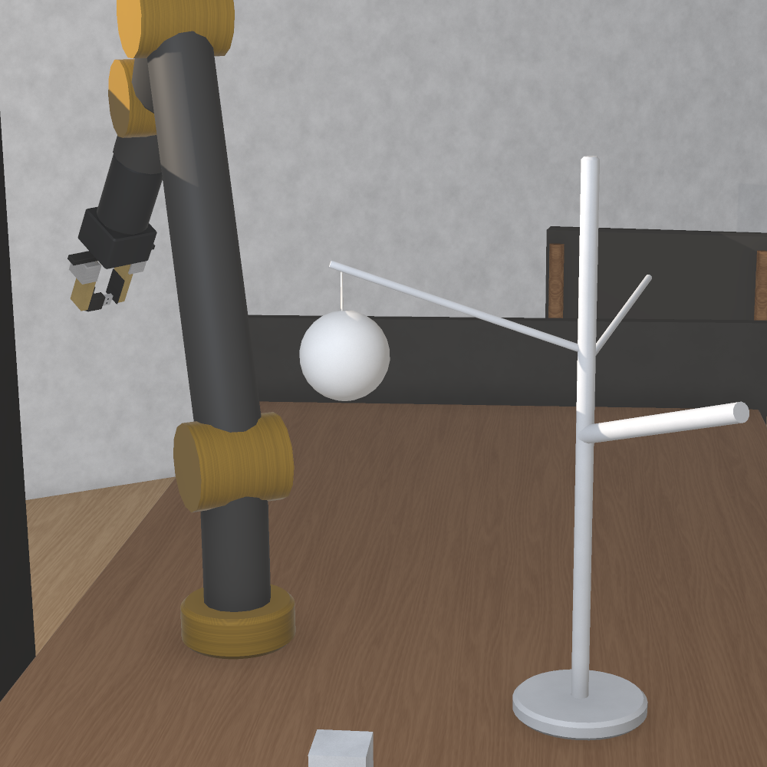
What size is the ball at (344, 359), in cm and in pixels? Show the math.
True span ≈ 6.4 cm
Endpoints: (344, 311), (344, 400)
Span in the image = 400 - 311 = 89 px
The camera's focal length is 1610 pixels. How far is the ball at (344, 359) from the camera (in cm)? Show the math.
Distance = focal length * true span / span in the image = 1610 * 6.4 / 89 = 115.8 cm
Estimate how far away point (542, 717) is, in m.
1.190
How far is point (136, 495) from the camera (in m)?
4.252
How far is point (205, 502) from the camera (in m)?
1.306
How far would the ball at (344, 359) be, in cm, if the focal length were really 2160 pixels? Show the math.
Distance = focal length * true span / span in the image = 2160 * 6.4 / 89 = 155.3 cm
